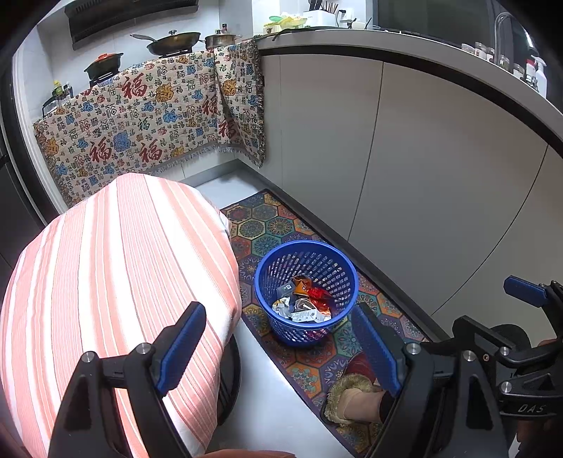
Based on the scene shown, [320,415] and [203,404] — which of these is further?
[320,415]

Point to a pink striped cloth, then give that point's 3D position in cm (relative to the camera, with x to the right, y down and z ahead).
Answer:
(116, 282), at (-22.7, 5.4, 23.8)

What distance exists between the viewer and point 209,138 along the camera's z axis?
1.017 m

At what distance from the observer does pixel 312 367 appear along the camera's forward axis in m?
0.552

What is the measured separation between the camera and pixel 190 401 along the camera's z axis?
145 millimetres

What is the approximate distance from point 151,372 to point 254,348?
1.976ft

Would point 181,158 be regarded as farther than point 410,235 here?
Yes

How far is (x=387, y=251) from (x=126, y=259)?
661 mm

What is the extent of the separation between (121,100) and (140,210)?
0.752 m

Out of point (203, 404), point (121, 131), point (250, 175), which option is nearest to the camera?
point (203, 404)

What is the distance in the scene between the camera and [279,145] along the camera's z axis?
821mm

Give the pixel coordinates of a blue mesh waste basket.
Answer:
(267, 278)

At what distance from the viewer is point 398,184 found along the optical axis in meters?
0.472

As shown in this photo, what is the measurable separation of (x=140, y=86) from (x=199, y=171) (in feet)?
1.997

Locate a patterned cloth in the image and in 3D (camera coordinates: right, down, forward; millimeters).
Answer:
(141, 120), at (-627, -564, 721)

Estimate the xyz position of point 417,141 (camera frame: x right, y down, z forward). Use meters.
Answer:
(0.308, -0.227, 0.367)

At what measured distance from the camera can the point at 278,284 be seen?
2.104 feet

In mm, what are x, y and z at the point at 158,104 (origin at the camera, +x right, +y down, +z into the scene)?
(-548, -637, 726)

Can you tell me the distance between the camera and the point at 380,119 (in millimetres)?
417

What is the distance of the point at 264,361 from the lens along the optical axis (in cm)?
56.8
